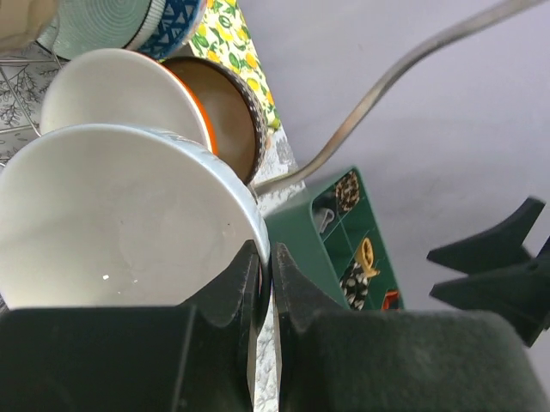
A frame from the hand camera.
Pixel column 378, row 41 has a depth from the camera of 50.5 cm.
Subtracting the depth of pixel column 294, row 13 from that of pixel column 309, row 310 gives -46.7 cm.
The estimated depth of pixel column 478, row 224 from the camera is 53.4 cm.
